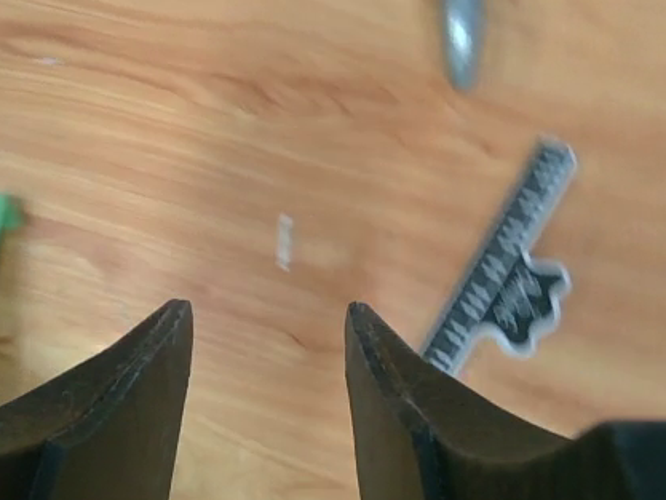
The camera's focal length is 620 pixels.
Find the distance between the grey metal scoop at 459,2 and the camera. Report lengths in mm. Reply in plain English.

In camera coordinates, the grey metal scoop at 459,2 has a depth of 262mm.

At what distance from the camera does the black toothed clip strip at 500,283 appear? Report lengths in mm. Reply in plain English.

Looking through the camera, the black toothed clip strip at 500,283 is about 291mm away.

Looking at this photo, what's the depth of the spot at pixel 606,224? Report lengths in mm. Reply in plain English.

The depth of the spot at pixel 606,224 is 303mm.

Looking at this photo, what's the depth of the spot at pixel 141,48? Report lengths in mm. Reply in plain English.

The distance between the lens and the spot at pixel 141,48 is 311mm.

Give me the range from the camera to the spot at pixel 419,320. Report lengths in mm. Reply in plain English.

The spot at pixel 419,320 sits 303mm from the camera.

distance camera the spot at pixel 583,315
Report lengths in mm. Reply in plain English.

The camera is separated from the spot at pixel 583,315 by 302mm.

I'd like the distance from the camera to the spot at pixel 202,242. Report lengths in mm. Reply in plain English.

In camera coordinates, the spot at pixel 202,242 has a depth of 307mm.

